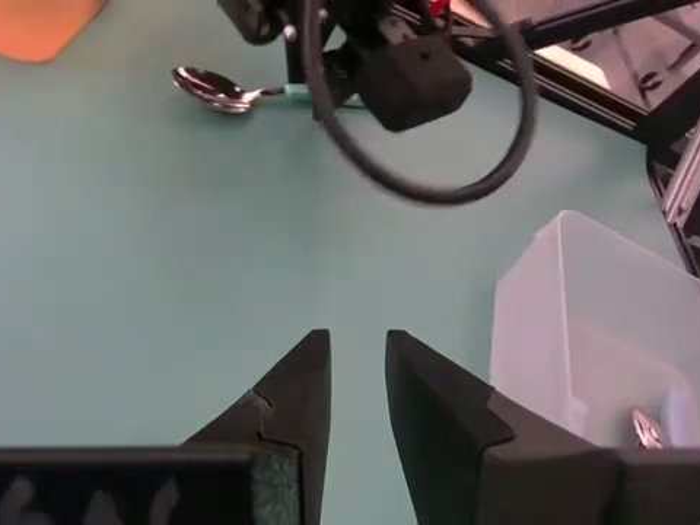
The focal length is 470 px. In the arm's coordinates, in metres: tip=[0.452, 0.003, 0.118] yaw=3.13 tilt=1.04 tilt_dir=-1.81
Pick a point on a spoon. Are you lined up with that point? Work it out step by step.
Spoon: pixel (206, 86)
Where the gripper would land if lowered straight down: (238, 474)
Gap right in the picture: about -0.051 m
Gap up in the picture: about 0.224 m
Picture right, in the arm's axes = (cos(yaw), sin(yaw)) = (cos(3.13), sin(3.13)) = (-1.000, 0.012)
Picture up, in the arm's axes = (-sin(yaw), cos(yaw)) = (-0.012, -1.000)
Move = gap right * picture right + gap up * picture up = -0.051 * (-1.000, 0.012) + 0.224 * (-0.012, -1.000) = (0.048, -0.225) m
Target = tip + move = (0.452, 0.003) + (0.048, -0.225) = (0.500, -0.222) m
Distance to move = sqrt(0.048^2 + (-0.225)^2) = 0.230 m
Lined up (within 0.02 m)? 0.230 >= 0.02, so no
